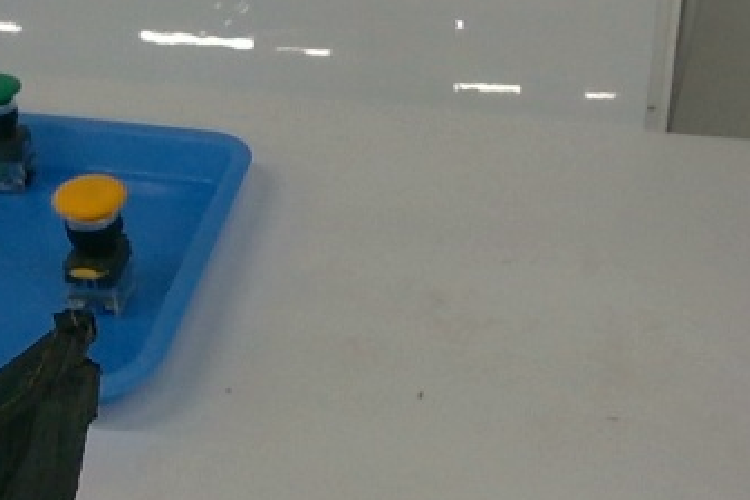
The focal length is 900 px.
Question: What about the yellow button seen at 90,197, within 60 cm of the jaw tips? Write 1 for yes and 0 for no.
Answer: 1

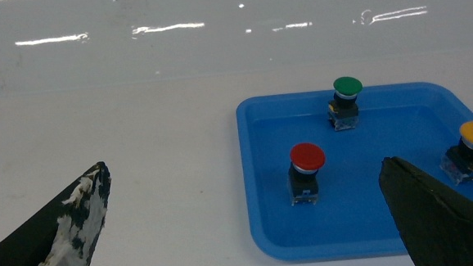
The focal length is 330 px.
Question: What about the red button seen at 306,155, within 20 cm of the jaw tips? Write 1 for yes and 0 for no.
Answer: 0

